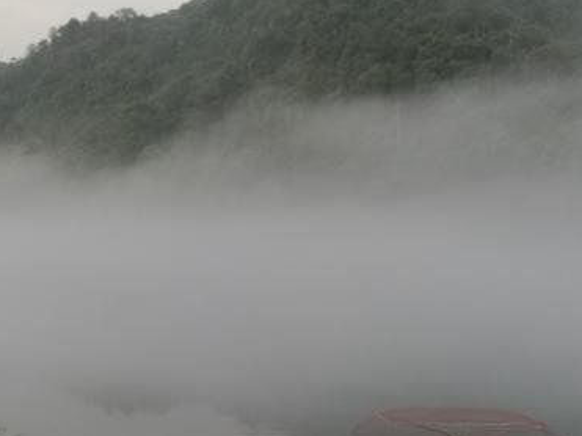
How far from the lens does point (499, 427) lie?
131 feet

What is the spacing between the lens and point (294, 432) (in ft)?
138

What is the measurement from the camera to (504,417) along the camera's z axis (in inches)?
1642

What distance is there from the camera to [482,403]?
45428mm
